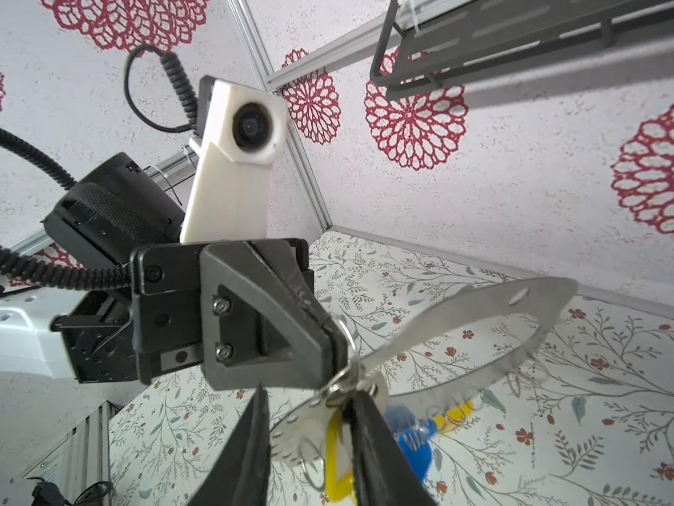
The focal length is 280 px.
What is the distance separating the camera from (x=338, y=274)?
703 mm

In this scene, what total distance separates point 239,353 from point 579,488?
37.6 cm

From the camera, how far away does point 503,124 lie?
443mm

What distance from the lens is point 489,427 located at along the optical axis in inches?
14.49

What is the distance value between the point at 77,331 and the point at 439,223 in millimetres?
613

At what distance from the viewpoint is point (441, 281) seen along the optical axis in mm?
577

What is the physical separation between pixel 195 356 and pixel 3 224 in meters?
0.635

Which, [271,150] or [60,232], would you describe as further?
[60,232]

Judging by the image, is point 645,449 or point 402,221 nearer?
point 645,449

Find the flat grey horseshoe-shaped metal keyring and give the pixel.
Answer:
(458, 307)

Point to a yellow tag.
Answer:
[333,460]

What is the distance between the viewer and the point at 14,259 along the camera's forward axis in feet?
0.367

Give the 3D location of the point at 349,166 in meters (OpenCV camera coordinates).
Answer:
(0.027, -0.209, 0.727)

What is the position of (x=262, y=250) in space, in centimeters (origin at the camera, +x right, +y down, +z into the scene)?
(-3.7, -0.2, 13.8)

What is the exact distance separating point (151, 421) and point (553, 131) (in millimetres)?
829

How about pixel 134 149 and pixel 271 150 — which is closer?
pixel 271 150

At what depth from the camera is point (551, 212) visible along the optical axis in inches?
18.56

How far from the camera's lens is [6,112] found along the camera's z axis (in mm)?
442

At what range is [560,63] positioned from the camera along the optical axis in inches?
14.24
